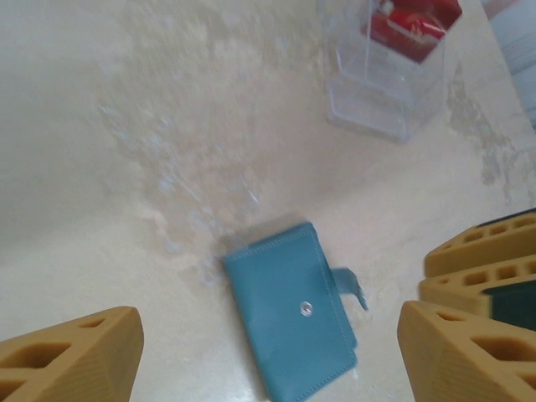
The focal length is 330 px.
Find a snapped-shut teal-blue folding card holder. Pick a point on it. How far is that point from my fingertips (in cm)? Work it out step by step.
Where the fingertips would meet: pixel (267, 318), depth ≈ 9.4 cm
Snapped-shut teal-blue folding card holder: pixel (287, 288), depth ≈ 22.1 cm
Ahead = object depth − fingertip depth = 22.1 − 9.4 = 12.7 cm
Right of the fingertips ≈ 1.5 cm
Down from the fingertips ≈ 2.6 cm
Distance = √(ahead² + right² + down²) = √(12.7² + 1.5² + 2.6²) = 13.0 cm
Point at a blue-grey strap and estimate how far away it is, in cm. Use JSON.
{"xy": [345, 278], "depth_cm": 24.3}
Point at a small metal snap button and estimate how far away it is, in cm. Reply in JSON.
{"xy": [306, 309], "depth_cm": 22.4}
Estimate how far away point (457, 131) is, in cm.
40.8
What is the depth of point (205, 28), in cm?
25.0
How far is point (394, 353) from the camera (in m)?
0.28
